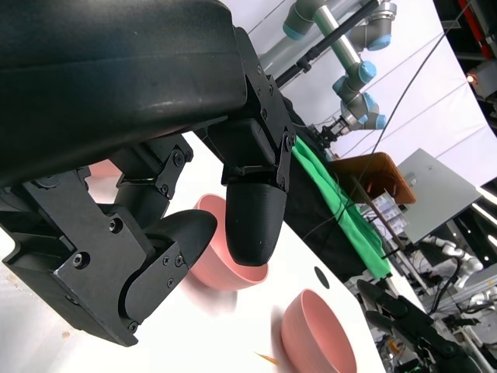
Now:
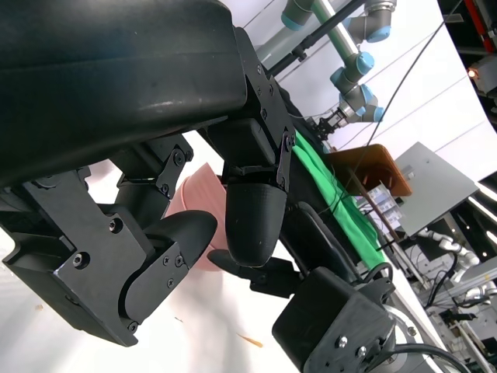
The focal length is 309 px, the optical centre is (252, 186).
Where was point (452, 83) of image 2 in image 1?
[452, 89]
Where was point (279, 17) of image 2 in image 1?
[280, 27]
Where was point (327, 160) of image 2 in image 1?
[330, 168]
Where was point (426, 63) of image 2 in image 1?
[426, 70]
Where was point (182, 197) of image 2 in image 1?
hidden
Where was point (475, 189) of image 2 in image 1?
[478, 196]
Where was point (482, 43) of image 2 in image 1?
[480, 49]
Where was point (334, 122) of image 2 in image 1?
[337, 130]
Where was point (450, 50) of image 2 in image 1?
[449, 57]
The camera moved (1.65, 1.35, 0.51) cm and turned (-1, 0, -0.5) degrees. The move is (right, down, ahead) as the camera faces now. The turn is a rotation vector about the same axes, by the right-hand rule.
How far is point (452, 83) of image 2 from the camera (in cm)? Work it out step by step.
In image 1: (452, 89)
Lens distortion: small
With the camera's turn undone = (452, 89) rotated by (1, 0, 0.5) degrees = (454, 85)
Disparity in x = 454 - 452 = 2 px, too small to triangulate
Estimated depth ≈ 209.5 cm
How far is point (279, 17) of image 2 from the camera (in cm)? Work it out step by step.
In image 1: (280, 27)
Lens distortion: small
With the camera's turn undone = (280, 27) rotated by (1, 0, 0.5) degrees = (282, 20)
Disparity in x = 282 - 279 = 3 px, too small to triangulate
Estimated depth ≈ 197.6 cm
